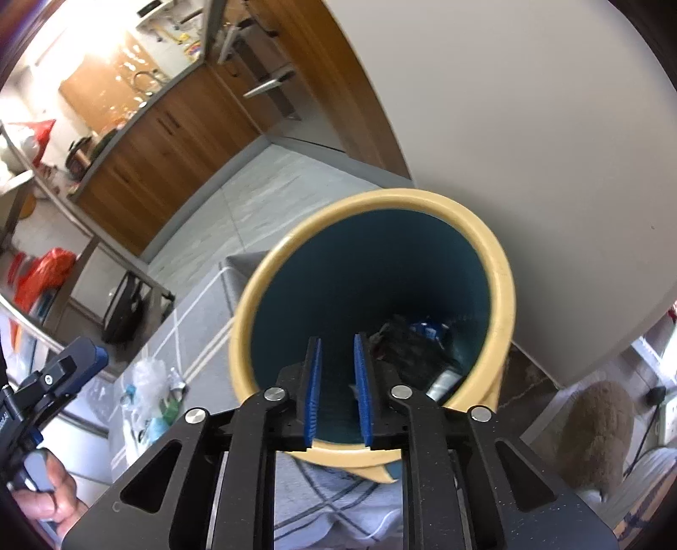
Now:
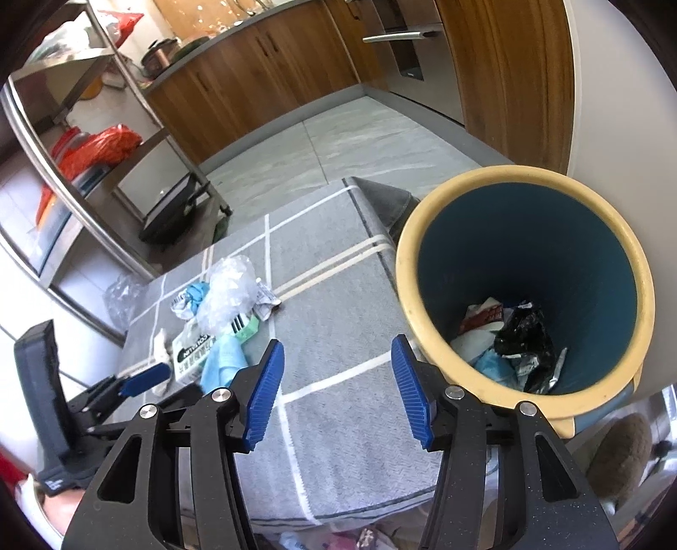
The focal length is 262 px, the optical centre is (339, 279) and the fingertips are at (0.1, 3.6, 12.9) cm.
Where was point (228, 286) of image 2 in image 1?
[144, 382]
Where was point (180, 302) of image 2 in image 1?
[125, 399]
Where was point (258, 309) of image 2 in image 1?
[174, 393]
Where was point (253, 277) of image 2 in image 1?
[162, 371]
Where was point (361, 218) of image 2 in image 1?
[227, 300]
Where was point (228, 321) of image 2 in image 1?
[156, 407]
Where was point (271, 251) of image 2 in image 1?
[179, 342]
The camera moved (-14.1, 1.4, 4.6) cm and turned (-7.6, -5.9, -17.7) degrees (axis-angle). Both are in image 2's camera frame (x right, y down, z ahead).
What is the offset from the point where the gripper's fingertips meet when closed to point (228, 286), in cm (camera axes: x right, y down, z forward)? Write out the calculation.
In image 1: (144, 382)
Lens distortion: too large to triangulate
Estimated depth ≈ 24.3 cm
Right of the camera ≈ -10.9 cm
Down from the camera ≈ 0.6 cm
From the fingertips = (right, down, depth) - fingertips = (-10.9, 0.6, 24.3) - (0.1, 3.6, 12.9) = (-11.0, -3.0, 11.4) cm
If I closed now, would that point be between the fingertips? no
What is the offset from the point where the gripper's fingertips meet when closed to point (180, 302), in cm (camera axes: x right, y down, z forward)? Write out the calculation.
In image 1: (125, 399)
Lens distortion: too large to triangulate
Estimated depth ≈ 26.8 cm
Right of the camera ≈ -18.9 cm
Down from the camera ≈ 2.7 cm
From the fingertips = (right, down, depth) - fingertips = (-18.9, 2.7, 26.8) - (0.1, 3.6, 12.9) = (-19.0, -0.9, 13.9) cm
If I closed now, would that point be between the fingertips? no
